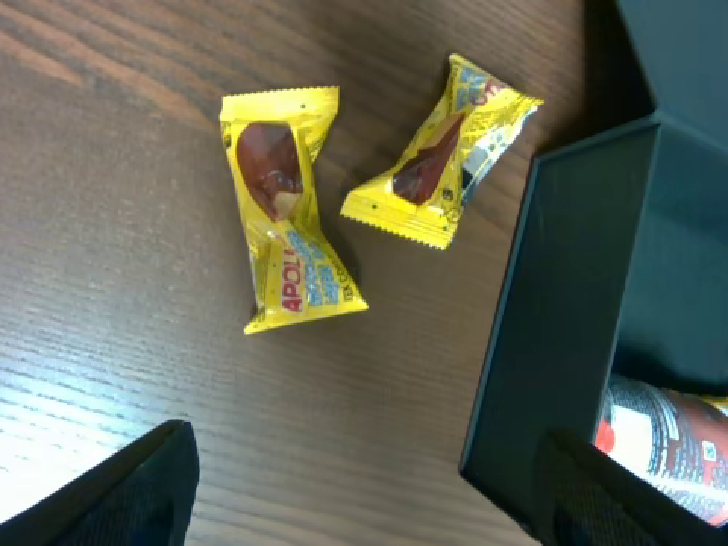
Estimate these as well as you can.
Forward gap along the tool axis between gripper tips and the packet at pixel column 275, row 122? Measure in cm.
Around 15.0cm forward.
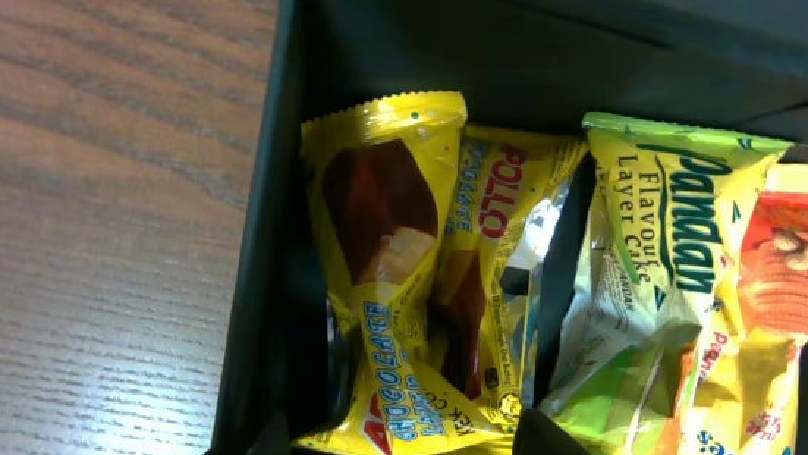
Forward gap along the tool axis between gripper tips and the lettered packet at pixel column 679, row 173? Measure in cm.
Around 5.9cm forward.
